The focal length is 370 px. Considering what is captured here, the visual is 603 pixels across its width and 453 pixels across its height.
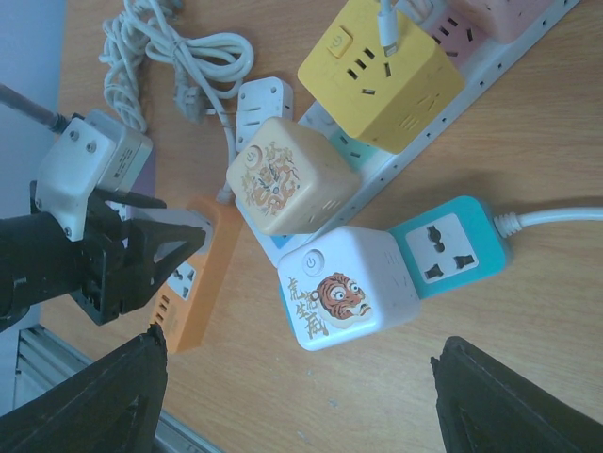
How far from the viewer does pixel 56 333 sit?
0.585m

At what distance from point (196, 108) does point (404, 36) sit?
0.245 metres

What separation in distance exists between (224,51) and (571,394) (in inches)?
14.97

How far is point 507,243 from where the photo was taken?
222mm

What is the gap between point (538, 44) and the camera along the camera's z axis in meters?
0.220

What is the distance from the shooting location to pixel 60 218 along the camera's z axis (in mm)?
231

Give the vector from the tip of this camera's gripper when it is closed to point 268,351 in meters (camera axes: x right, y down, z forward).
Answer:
(-0.028, 0.081, 0.238)

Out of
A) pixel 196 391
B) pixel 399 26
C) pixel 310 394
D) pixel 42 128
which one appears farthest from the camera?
pixel 42 128

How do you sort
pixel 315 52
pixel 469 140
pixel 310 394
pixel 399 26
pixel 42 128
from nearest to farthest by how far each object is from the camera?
pixel 399 26 → pixel 315 52 → pixel 469 140 → pixel 310 394 → pixel 42 128

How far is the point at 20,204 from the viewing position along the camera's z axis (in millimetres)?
614

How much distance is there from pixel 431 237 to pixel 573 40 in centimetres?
13.8

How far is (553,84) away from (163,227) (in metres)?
0.267

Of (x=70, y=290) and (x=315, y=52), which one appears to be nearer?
(x=315, y=52)

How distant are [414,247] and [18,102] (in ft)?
0.828

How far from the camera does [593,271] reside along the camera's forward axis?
0.203 m

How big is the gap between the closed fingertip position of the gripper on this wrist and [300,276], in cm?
11.2

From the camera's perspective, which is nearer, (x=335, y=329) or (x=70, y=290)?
(x=335, y=329)

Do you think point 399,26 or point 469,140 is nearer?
point 399,26

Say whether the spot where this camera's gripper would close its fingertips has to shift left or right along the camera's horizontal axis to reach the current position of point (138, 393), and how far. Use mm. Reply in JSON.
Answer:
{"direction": "left", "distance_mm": 36}

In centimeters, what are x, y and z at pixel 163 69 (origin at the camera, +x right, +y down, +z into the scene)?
(-16.0, -18.2, 43.5)

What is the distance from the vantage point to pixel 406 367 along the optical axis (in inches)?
10.30

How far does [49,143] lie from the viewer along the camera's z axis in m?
0.635

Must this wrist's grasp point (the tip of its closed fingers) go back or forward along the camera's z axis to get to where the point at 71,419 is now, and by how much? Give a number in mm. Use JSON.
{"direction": "back", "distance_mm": 38}

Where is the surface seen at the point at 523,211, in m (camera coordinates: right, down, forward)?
(0.136, -0.007, 0.223)

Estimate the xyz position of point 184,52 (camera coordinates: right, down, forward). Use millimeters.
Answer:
(-115, -172, 369)

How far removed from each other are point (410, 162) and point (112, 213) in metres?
0.211

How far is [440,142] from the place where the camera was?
25.2 cm
